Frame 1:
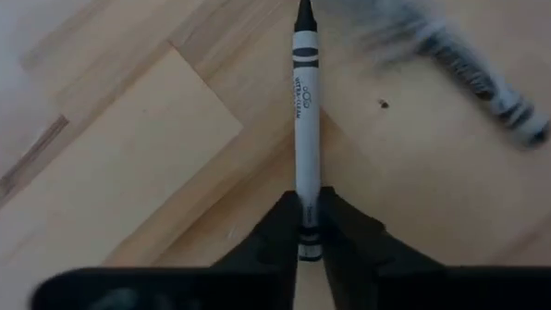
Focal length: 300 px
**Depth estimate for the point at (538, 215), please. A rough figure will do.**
Estimated at 0.09 metres.

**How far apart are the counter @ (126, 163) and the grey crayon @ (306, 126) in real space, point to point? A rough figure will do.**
Roughly 0.06 metres in a straight line.

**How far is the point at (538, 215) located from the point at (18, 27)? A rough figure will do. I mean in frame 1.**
Just about 0.18 metres.

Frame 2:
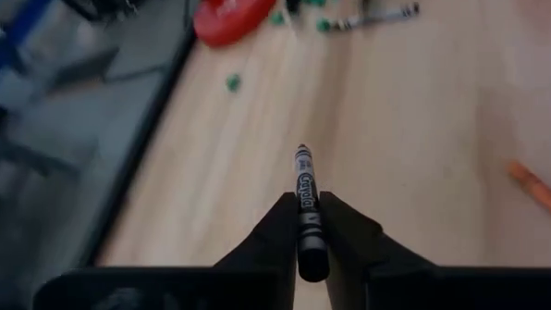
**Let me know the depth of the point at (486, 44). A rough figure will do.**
Somewhere near 0.23 metres.

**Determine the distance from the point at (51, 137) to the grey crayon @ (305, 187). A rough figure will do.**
The distance is about 3.73 metres.

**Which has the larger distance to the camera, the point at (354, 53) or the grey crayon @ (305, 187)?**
The point at (354, 53), it's more distant.

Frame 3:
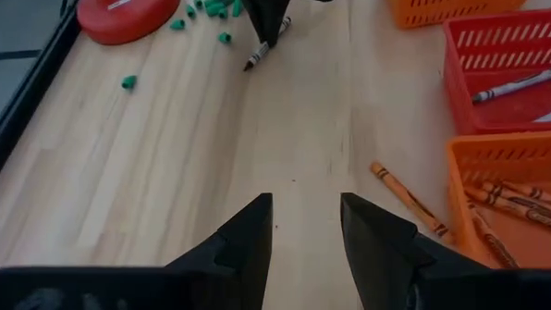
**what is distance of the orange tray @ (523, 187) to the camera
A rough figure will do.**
That's 0.22 metres.

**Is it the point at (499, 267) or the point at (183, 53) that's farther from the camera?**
That's the point at (183, 53).

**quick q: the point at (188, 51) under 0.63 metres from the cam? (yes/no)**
Yes.

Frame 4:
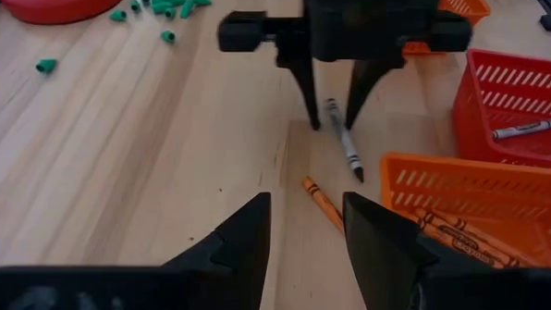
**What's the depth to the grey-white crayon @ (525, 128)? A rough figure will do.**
It's roughly 0.27 metres from the lens.

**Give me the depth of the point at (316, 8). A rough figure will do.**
Somewhere near 0.16 metres.

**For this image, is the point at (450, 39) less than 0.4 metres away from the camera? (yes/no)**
Yes.

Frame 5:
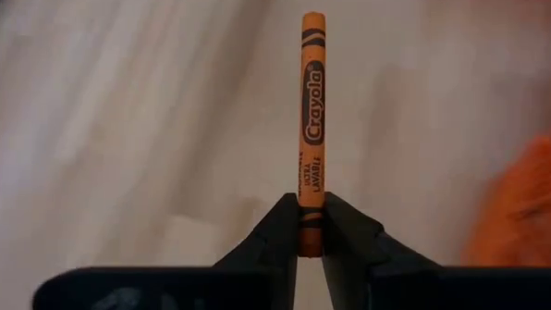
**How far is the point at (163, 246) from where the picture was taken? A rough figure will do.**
0.22 metres from the camera.

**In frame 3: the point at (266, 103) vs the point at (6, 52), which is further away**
The point at (6, 52), I'd say.

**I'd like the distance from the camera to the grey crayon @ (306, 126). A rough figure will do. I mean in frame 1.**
I'd say 0.09 metres.

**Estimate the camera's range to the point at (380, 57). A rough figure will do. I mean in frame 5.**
Depth: 0.25 metres.

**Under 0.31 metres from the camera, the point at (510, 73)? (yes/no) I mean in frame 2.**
Yes.

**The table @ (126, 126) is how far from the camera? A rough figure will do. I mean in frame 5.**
0.25 metres or so.

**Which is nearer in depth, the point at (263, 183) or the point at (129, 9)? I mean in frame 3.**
Going with the point at (263, 183).

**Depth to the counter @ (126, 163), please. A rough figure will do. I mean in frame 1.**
0.11 metres or so.

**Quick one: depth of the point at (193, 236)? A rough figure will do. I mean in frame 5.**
It's about 0.22 metres away.

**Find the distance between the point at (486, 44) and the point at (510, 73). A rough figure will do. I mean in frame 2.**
0.04 metres or so.

